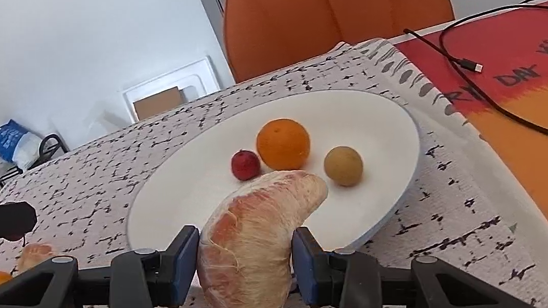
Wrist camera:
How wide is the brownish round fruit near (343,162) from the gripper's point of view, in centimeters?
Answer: Approximately 2.7 cm.
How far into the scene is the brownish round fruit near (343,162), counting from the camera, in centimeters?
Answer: Approximately 23.8 cm.
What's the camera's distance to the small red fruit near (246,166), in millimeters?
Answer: Approximately 294 mm.
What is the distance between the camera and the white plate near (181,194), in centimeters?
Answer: Approximately 28.9 cm.
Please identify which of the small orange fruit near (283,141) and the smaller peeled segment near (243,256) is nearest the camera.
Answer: The smaller peeled segment.
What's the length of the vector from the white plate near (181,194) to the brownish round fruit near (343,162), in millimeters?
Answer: Approximately 126 mm.
